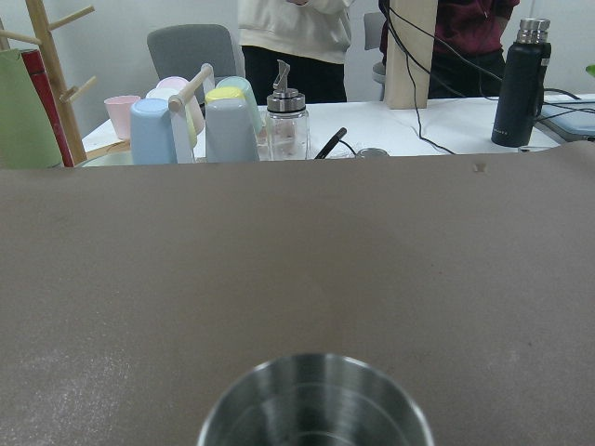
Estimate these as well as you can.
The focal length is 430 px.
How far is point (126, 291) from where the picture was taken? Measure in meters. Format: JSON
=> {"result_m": 0.322}
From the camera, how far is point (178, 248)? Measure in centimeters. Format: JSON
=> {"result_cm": 37.1}
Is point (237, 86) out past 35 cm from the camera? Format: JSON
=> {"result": true}
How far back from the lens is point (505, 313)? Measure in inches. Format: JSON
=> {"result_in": 11.3}
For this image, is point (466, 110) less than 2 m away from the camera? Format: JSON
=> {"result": true}
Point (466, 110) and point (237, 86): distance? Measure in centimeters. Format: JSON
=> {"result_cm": 66.7}
